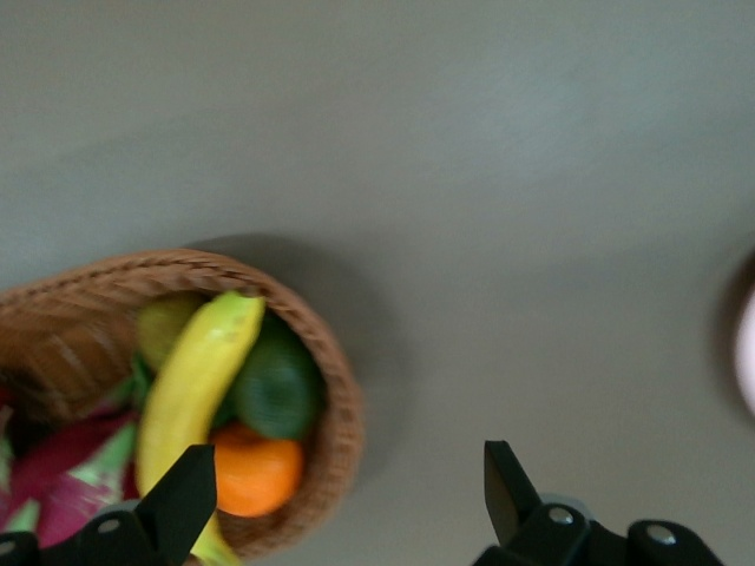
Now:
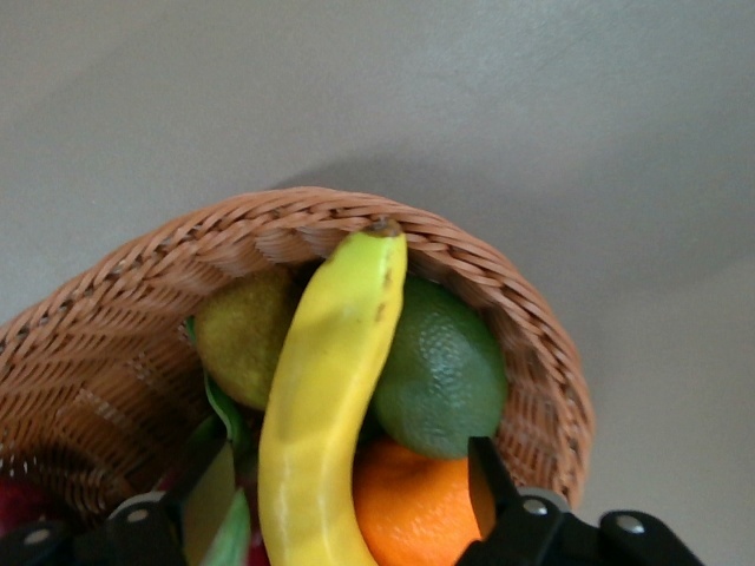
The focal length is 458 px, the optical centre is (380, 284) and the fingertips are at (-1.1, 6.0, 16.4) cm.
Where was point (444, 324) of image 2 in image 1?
[281, 354]
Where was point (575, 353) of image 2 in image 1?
[355, 392]
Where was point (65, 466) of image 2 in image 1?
[30, 386]
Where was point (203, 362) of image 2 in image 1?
[135, 339]
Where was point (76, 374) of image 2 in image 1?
[56, 325]
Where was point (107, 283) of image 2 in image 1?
[91, 278]
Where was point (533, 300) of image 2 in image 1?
[336, 354]
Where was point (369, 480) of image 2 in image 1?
[221, 440]
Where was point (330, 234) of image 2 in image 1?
[229, 283]
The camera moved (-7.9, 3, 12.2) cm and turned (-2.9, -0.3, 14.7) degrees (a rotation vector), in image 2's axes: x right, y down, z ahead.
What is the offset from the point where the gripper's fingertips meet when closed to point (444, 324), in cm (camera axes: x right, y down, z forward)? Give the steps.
Same point in image 1: (281, 354)
Lens distortion: small
With the camera's turn undone = (281, 354) rotated by (2.9, 0.3, -14.7) degrees = (302, 353)
Shift in x = 302 - 444 = -142 px
Pixels from centre = 302 - 380 = -78 px
Depth = (focal length * move right - pixels from centre * move ahead) / shift = (458 * (-7.9) - (-78) * 12.2) / (-142) = (-3618.2 - (-951.6)) / (-142) = -2666.6 / (-142) = 18.8 cm
Right of the camera = (x - centre x) * depth / focal length = (444 - 380) * 18.8 / 458 = 2.6 cm
Down from the camera = (y - centre y) * depth / focal length = (324 - 284) * 18.8 / 458 = 1.6 cm
From the fingertips = (right, down, depth) - fingertips = (2.6, 1.6, 18.8) - (-1.1, 6.0, 16.4) = (3.7, -4.4, 2.4) cm
Would the fingertips close on that exact spot? no
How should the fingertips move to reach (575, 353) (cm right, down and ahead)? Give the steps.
Same point in image 1: (355, 392)
Lens distortion: small
With the camera's turn undone = (355, 392) rotated by (2.9, 0.3, -14.7) degrees = (383, 370)
Shift in x = 383 - 575 = -192 px
Pixels from centre = 383 - 380 = 3 px
Depth = (focal length * move right - pixels from centre * move ahead) / shift = (458 * (-7.9) - 3 * 12.2) / (-192) = (-3618.2 - 36.6) / (-192) = -3654.8 / (-192) = 19.0 cm
Right of the camera = (x - centre x) * depth / focal length = (575 - 380) * 19.0 / 458 = 8.1 cm
Down from the camera = (y - centre y) * depth / focal length = (353 - 284) * 19.0 / 458 = 2.9 cm
From the fingertips = (right, down, depth) - fingertips = (8.1, 2.9, 19.0) - (-1.1, 6.0, 16.4) = (9.2, -3.1, 2.6) cm
Would the fingertips close on that exact spot? no
